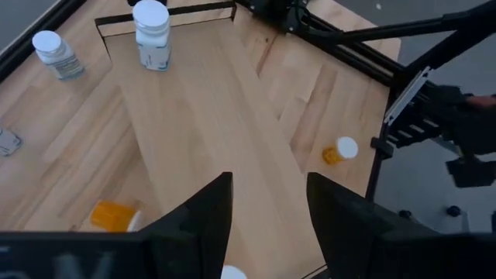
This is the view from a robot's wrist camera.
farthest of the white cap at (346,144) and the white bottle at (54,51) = the white cap
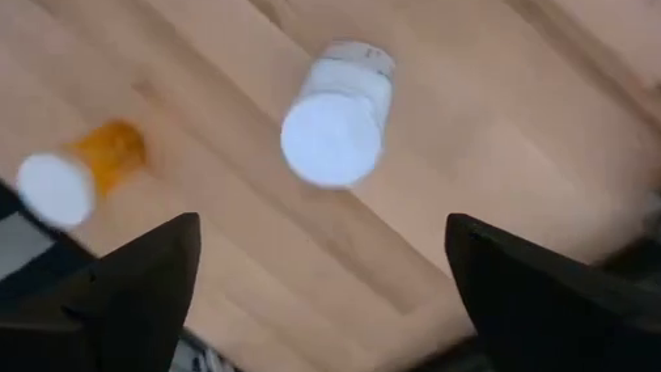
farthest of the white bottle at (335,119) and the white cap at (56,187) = the white cap
